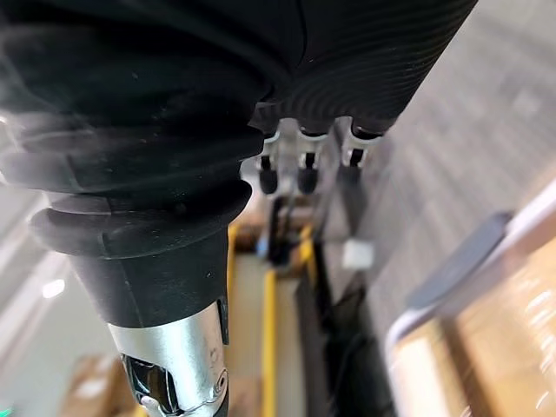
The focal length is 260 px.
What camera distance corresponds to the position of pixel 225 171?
0.068 meters

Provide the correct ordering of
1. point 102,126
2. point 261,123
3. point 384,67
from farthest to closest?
point 261,123, point 384,67, point 102,126

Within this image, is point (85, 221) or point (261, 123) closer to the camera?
point (85, 221)

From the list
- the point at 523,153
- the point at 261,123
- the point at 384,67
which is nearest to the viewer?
the point at 384,67

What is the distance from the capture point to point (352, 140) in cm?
13.5

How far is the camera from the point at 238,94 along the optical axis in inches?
2.17

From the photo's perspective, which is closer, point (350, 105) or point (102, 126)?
point (102, 126)

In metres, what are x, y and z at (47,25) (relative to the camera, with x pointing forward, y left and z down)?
(0.033, 0.029, -0.025)

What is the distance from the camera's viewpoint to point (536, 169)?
0.630m

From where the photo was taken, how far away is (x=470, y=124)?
0.827 meters

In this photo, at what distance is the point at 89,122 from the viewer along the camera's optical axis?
0.145ft

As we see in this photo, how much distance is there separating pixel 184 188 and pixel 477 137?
101.2 cm

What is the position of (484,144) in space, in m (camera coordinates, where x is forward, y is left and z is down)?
(0.776, -0.627, -0.224)

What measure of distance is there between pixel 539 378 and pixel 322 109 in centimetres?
29.5

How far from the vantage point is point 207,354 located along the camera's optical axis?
0.085 m

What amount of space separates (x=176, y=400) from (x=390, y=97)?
0.116 m

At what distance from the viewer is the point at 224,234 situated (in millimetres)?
76

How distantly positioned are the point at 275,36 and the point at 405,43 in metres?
0.034

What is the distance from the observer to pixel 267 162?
14.8cm

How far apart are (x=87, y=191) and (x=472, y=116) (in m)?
1.063

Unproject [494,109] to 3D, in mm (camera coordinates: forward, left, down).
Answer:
(744, -634, -315)

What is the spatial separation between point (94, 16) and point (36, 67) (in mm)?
11

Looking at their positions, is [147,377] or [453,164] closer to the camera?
[147,377]
